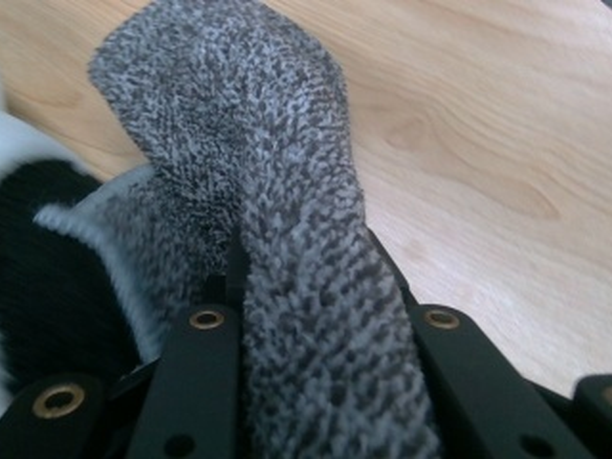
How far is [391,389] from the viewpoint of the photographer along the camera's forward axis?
0.063 m

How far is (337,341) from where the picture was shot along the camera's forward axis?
0.219ft

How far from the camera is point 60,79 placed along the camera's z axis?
7.13 inches

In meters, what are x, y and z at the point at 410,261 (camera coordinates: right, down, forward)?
(0.037, 0.011, 0.153)

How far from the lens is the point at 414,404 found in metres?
0.062

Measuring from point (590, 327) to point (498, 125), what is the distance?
0.076 meters

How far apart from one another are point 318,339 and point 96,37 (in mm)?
188

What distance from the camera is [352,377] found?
0.063 m

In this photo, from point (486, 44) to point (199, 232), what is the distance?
133 millimetres

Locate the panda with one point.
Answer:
(41, 278)

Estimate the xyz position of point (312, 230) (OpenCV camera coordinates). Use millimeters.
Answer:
(1, 0, 79)

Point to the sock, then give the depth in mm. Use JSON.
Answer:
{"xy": [282, 173], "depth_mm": 87}

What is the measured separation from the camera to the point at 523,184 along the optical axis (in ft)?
0.511

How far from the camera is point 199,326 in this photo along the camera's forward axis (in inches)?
2.89

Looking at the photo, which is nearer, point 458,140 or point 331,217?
point 331,217

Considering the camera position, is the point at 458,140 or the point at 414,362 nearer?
the point at 414,362

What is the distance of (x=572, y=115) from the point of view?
6.30 inches

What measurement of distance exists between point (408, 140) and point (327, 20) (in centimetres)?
6.4
